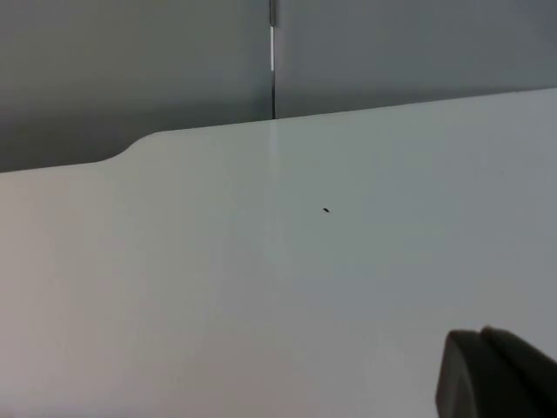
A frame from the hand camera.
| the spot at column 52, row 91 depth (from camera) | 55.8 centimeters |
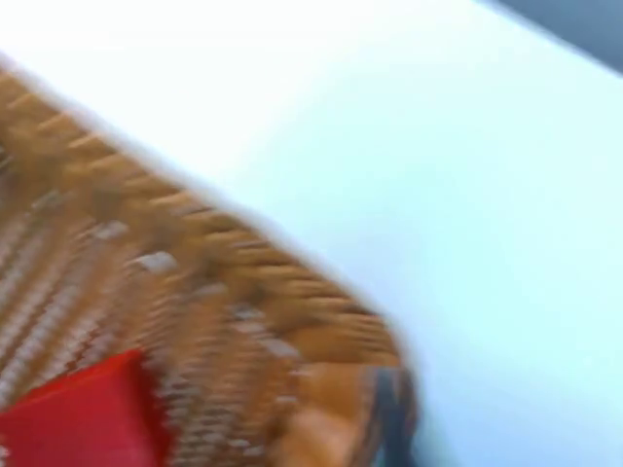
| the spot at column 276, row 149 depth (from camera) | 40.8 centimeters |
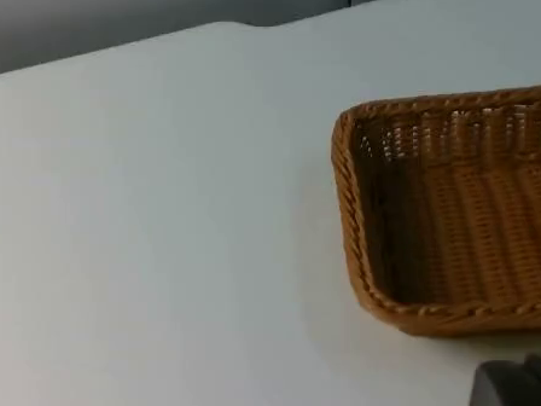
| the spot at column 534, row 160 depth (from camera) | 60.8 centimeters |
